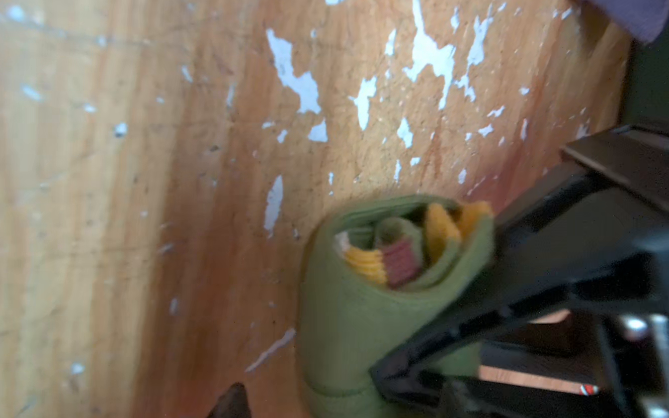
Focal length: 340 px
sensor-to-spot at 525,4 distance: 13 cm.
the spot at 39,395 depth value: 8 cm.
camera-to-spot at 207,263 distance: 9 cm.
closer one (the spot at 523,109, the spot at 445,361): The spot at 445,361.
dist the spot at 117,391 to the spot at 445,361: 9 cm.
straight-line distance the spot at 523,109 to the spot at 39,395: 19 cm.
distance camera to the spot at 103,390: 8 cm.
